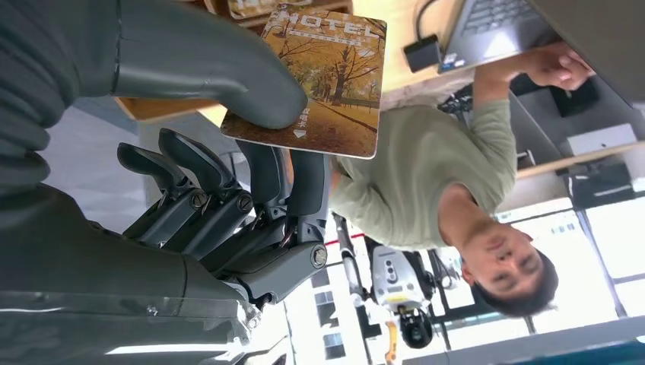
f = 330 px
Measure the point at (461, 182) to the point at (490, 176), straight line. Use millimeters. 78 mm
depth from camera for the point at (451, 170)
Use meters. 0.780 m
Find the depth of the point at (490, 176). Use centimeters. 78.7 cm
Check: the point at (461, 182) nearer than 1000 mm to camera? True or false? True
